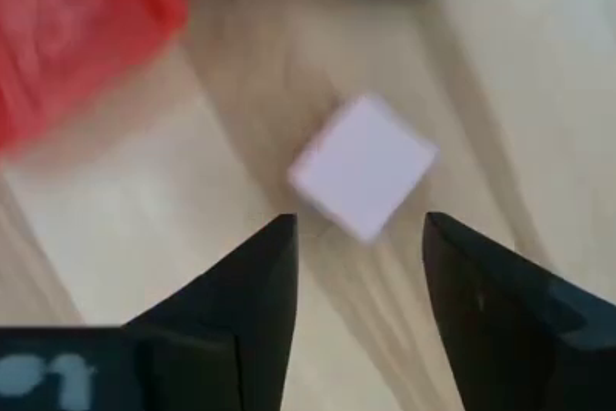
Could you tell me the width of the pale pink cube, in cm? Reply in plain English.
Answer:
About 4.2 cm across.
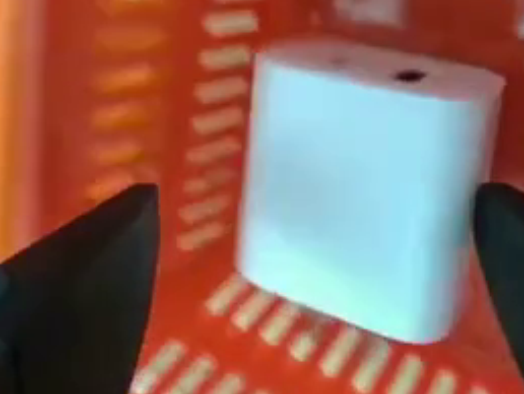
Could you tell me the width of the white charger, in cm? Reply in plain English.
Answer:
About 3.7 cm across.
